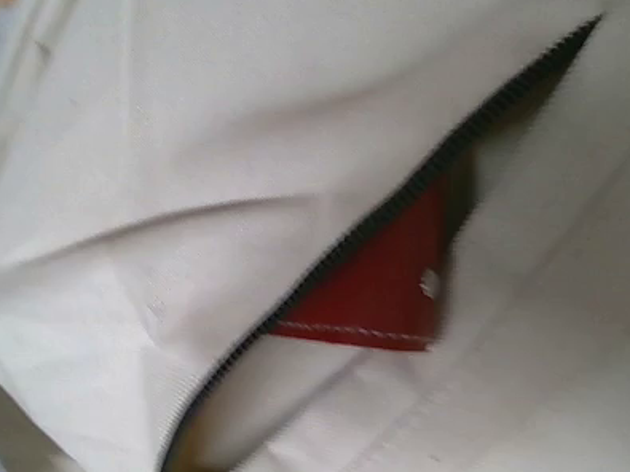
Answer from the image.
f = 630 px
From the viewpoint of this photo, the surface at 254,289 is 6 inches away.
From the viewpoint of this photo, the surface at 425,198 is 5 inches away.
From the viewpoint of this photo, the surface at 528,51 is 5 inches away.
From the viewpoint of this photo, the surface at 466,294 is 5 inches away.
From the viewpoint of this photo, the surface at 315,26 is 6 inches away.
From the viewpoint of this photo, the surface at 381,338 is 5 inches away.
